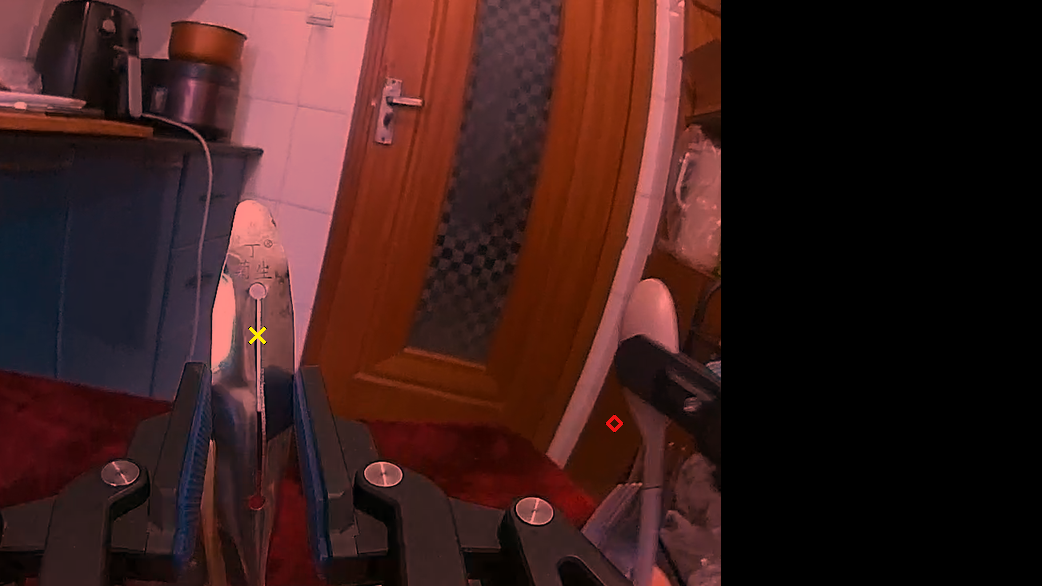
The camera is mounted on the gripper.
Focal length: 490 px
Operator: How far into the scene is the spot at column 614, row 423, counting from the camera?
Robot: 46.3 inches
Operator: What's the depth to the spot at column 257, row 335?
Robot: 4.8 inches
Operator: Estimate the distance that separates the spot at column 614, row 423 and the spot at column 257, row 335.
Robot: 52.0 inches
